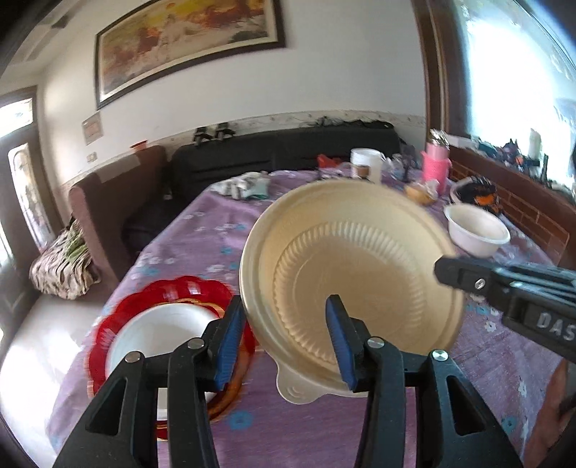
Depth comparison between pixel (190,257) and pixel (384,127): which is farther?
That would be pixel (384,127).
Depth reading at pixel (454,112)? Report lengths in centimetres.
Roughly 100.6 centimetres from the viewpoint.
Report the depth value at pixel (351,220). Report lengths in centimetres.
I'd say 16.4 centimetres.
What is the depth value of pixel (136,127)? Report lengths in centimetres.
Pixel (136,127) sits about 148.0 centimetres away.
How far is pixel (411,118) from where the picture was taken? Report lengths in centimetres.
The camera is 149.8 centimetres from pixel (411,118).
